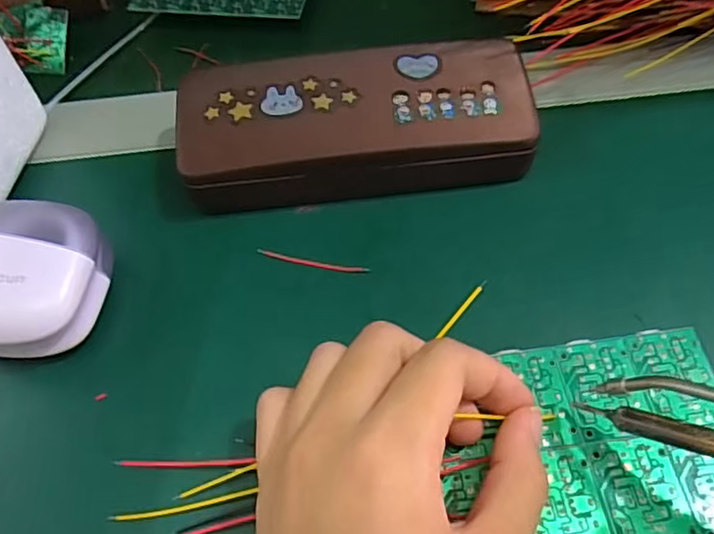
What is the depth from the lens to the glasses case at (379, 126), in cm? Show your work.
Opposite edges: (175, 146), (537, 107)
Real size across the line of sight ~ 16.2 cm
Size in pixels = sqrt((537 - 175)**2 + (146 - 107)**2) = 364 px
Focal length ~ 610 px
Depth = focal length * real size / size in pixels = 610 * 16.2 / 364 = 27.1 cm
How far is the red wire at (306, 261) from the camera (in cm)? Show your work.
Opposite edges: (257, 253), (368, 272)
Real size across the line of sight ~ 4.7 cm
Size in pixels = sqrt((368 - 257)**2 + (272 - 253)**2) = 113 px
Depth = focal length * real size / size in pixels = 610 * 4.7 / 113 = 25.4 cm
